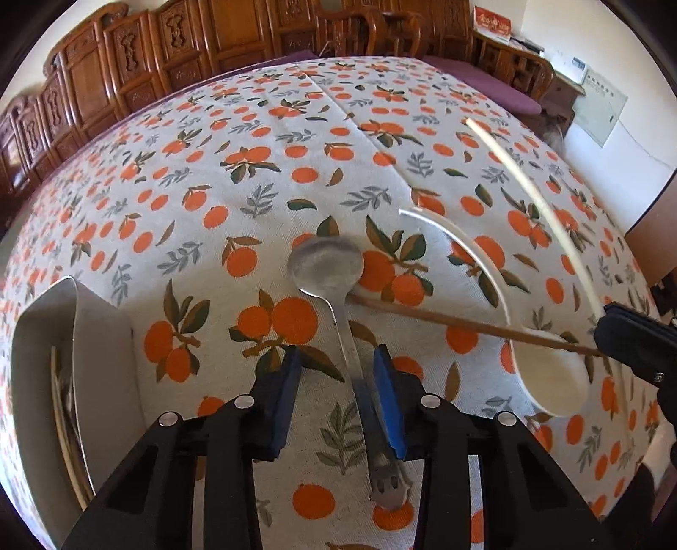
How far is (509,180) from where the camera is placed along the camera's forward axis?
0.199 meters

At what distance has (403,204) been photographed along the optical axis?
0.177 meters

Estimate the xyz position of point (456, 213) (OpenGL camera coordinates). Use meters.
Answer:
(0.088, 0.056, -0.175)

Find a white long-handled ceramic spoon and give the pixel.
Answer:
(554, 381)

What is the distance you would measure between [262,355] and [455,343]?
10.5 centimetres

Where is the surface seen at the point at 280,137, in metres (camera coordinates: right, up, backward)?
(-0.056, 0.147, -0.220)

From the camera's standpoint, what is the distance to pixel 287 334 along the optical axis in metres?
0.135

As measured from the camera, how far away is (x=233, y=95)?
0.973 ft

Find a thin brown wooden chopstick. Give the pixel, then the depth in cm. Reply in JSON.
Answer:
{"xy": [466, 324], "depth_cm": 13.6}

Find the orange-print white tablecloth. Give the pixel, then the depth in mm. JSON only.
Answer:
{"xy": [262, 178], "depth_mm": 192}

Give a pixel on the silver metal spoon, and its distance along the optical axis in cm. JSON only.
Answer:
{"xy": [328, 265], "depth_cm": 15.0}

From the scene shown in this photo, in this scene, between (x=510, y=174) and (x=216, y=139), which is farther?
(x=216, y=139)

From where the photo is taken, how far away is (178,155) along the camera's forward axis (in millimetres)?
222

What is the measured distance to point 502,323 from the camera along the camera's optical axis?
135 mm

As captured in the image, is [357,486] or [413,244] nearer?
[357,486]

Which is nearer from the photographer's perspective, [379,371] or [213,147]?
[379,371]

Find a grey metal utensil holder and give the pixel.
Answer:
(64,339)

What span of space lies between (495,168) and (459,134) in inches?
2.49

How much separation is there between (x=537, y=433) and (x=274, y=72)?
0.591 m

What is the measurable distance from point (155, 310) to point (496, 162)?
0.327 m

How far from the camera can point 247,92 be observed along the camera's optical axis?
29.7cm

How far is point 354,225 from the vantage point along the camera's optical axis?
0.549 feet
